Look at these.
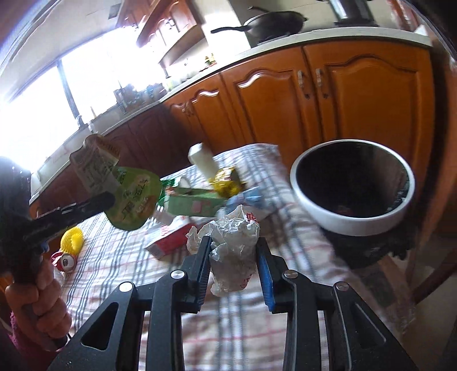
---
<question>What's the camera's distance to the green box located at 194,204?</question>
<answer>around 0.26 m</answer>
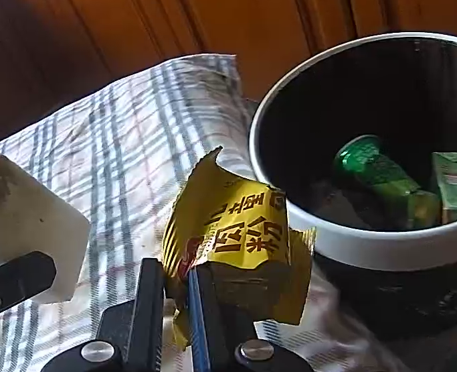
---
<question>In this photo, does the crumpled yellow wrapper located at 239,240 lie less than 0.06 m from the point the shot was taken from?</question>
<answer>no</answer>
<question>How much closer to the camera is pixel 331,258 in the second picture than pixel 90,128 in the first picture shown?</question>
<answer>1.05 m</answer>
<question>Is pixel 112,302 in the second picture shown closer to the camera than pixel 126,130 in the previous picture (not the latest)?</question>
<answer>yes</answer>
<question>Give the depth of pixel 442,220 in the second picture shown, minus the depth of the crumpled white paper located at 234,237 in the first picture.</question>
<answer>0.14 m</answer>
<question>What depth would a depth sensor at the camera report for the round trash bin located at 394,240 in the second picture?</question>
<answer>around 0.19 m</answer>
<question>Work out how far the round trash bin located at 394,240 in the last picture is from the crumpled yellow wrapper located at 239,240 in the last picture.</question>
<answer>around 0.10 m</answer>
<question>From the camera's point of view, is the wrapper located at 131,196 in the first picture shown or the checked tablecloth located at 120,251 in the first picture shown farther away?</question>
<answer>the checked tablecloth</answer>
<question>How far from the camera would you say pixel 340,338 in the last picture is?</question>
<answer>around 0.18 m</answer>
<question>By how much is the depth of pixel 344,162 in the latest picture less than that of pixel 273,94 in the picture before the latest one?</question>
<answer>0.35 m</answer>
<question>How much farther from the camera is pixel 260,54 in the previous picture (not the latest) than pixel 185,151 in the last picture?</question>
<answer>0.21 m</answer>
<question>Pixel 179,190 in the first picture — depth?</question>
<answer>around 0.27 m</answer>
